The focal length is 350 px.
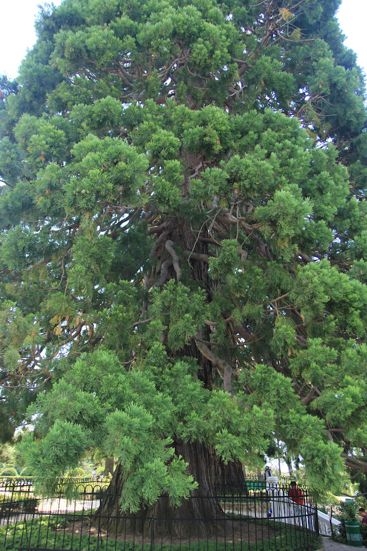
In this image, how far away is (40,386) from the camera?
4.54m

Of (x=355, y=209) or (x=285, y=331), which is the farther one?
(x=355, y=209)

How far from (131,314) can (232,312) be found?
131cm

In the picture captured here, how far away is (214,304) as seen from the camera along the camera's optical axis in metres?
4.78

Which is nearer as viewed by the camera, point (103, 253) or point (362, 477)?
point (103, 253)

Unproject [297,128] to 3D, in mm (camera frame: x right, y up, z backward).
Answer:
(1706, 2192, -5227)

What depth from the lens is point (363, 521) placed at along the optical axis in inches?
333

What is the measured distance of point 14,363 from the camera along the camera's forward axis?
3.75 meters

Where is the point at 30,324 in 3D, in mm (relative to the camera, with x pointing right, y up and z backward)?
(-1856, -588, -4227)

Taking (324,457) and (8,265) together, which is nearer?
(324,457)

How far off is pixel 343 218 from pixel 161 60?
393 cm

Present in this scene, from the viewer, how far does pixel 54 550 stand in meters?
4.75

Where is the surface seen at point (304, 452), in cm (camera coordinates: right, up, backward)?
(105, -153, -302)

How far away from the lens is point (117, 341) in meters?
4.42

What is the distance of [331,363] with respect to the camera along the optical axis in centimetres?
351

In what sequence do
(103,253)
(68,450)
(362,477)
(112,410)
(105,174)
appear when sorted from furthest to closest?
1. (362,477)
2. (103,253)
3. (105,174)
4. (112,410)
5. (68,450)

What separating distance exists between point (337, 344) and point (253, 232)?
2109 millimetres

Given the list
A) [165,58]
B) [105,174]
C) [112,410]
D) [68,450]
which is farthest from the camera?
[165,58]

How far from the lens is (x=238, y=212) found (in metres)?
4.48

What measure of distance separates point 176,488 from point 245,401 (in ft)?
3.99

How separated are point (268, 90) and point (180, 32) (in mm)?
1808

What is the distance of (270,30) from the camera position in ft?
19.9

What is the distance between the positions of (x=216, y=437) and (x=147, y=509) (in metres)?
3.91
